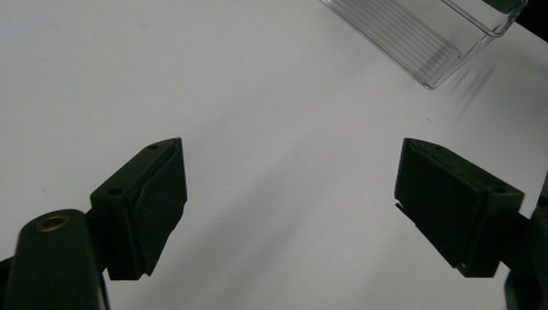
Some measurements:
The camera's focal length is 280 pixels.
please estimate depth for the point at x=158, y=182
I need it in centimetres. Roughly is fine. 8 centimetres
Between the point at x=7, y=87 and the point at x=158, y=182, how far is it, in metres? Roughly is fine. 0.19 metres
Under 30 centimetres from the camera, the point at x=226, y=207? yes
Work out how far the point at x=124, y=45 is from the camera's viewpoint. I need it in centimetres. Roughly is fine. 23 centimetres
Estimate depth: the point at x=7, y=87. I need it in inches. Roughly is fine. 7 inches
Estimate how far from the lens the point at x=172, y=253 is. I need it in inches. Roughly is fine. 7 inches
